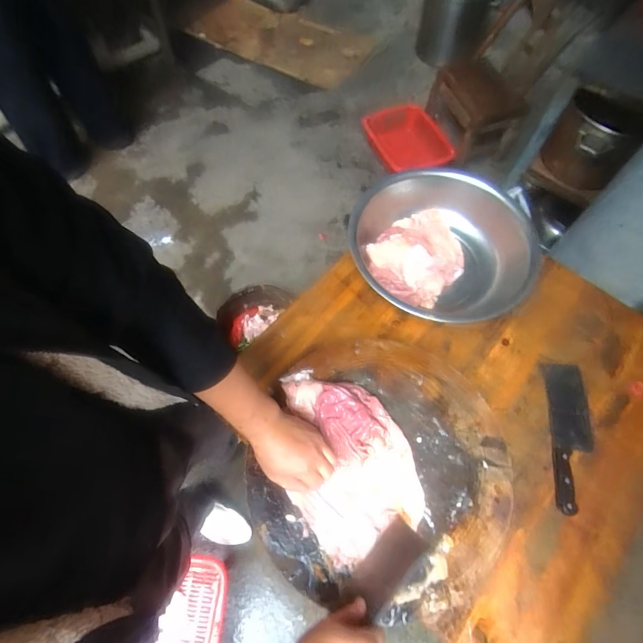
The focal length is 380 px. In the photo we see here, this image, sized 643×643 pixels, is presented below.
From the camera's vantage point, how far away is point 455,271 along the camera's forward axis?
0.815 metres

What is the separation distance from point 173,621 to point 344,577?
0.861 meters

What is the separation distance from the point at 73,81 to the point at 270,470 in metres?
1.767

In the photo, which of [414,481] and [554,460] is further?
[554,460]

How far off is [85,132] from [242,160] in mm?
678

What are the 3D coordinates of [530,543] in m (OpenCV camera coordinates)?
(0.351, 0.372, 0.631)

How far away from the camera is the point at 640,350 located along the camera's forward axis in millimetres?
783

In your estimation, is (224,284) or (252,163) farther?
(252,163)

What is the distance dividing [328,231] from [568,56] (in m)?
1.126

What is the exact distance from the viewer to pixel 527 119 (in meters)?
1.593

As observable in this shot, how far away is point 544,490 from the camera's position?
0.660m

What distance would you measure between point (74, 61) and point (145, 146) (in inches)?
16.19

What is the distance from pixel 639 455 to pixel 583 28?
151.3 centimetres

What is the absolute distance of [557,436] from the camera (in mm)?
697

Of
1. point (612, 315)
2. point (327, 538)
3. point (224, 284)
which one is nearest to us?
point (327, 538)

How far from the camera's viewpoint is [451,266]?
806 mm

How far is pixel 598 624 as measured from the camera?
0.572m

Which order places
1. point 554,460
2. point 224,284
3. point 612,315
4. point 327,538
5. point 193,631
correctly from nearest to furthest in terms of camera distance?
1. point 327,538
2. point 554,460
3. point 612,315
4. point 193,631
5. point 224,284

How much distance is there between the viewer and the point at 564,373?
752 millimetres

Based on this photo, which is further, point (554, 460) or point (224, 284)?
point (224, 284)

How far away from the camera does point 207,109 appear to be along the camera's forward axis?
1.939m

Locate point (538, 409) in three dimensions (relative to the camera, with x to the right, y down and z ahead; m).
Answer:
(0.417, 0.170, 0.723)

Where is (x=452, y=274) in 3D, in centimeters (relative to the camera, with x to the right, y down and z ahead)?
(28.4, -10.2, 81.3)
